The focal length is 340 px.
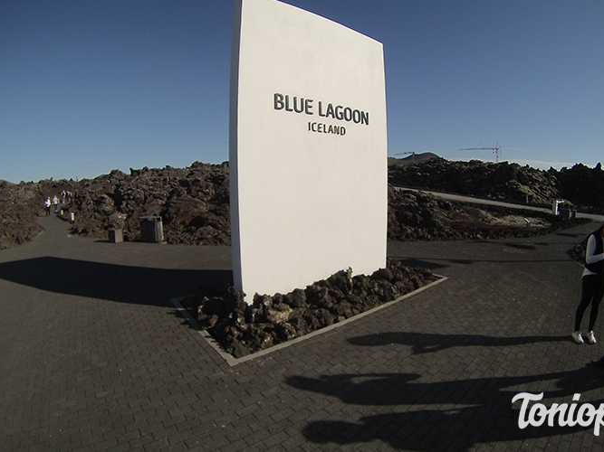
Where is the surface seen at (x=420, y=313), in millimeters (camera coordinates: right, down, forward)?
(2504, 1846, 7285)

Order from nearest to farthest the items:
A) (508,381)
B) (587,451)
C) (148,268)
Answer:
(587,451)
(508,381)
(148,268)

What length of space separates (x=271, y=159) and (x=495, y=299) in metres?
6.10

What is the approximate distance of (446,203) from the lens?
20.8m

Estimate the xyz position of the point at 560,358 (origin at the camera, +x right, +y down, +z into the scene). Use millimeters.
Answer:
(4053, 2084, 5444)

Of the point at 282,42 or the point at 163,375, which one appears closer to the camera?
the point at 163,375

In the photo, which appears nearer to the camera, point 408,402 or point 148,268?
point 408,402

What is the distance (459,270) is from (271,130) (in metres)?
7.35

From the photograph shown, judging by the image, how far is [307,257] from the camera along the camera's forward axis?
7779mm

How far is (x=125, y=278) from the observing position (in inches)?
397

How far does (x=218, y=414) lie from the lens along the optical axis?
424 centimetres

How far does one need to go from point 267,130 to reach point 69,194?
37890 mm

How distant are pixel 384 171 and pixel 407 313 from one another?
380 centimetres

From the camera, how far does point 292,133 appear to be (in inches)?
284

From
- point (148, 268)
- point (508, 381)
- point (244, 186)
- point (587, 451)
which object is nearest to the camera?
point (587, 451)

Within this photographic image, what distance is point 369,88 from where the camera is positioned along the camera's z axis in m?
8.70

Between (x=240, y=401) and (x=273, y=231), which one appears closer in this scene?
(x=240, y=401)

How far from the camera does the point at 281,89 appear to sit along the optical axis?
6952 millimetres

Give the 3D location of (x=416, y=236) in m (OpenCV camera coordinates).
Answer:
(5.34, 0.49, 16.14)

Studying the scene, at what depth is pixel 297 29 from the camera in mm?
7089

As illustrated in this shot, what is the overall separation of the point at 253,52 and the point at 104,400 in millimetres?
6190

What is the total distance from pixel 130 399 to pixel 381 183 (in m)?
7.26

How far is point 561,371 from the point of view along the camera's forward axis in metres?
5.08
